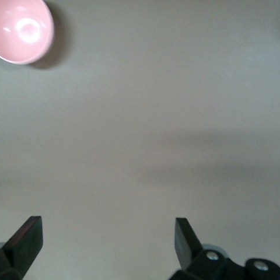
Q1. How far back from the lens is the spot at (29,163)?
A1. Estimated at 52.0 centimetres.

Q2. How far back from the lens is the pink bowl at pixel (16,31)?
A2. Estimated at 44.0 centimetres.

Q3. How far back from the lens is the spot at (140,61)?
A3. Estimated at 47.3 centimetres.

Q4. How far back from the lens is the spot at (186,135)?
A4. Estimated at 51.3 centimetres.

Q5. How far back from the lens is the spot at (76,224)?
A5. Estimated at 56.0 centimetres.

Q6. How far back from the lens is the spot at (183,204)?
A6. Estimated at 55.3 centimetres.

